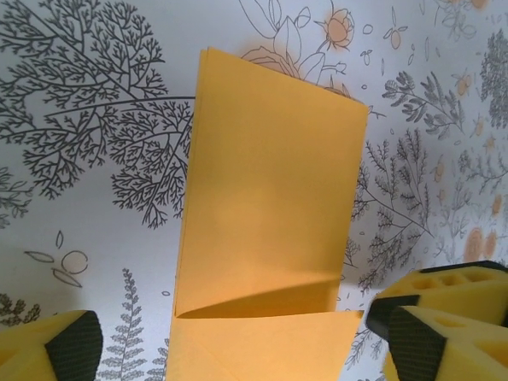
How close are the fingertips to the paper located at (x=269, y=191), distance-wise?
a) 6.2 cm
b) 25.0 cm
c) 12.4 cm
=> a)
